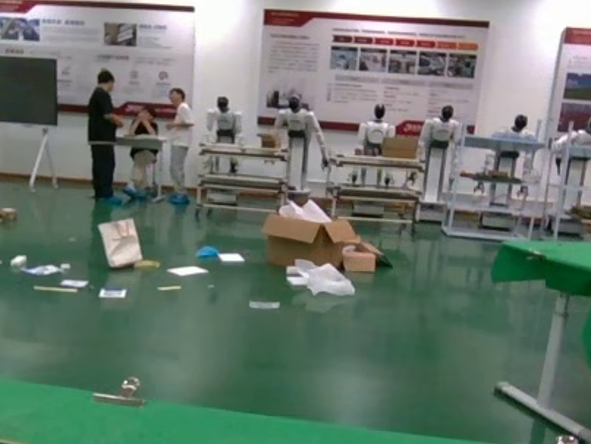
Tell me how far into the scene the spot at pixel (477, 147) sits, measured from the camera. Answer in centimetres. Its depth is about 636.1 cm.
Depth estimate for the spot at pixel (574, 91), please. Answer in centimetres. The camera is 665.6 cm from the spot at pixel (574, 91).
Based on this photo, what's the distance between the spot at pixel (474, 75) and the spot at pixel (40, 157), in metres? They're about 5.467 m apart.
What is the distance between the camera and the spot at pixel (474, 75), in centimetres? 689.2 cm from the camera.
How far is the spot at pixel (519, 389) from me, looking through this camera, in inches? That's 108.5 in.
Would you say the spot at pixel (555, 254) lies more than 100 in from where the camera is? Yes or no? No.
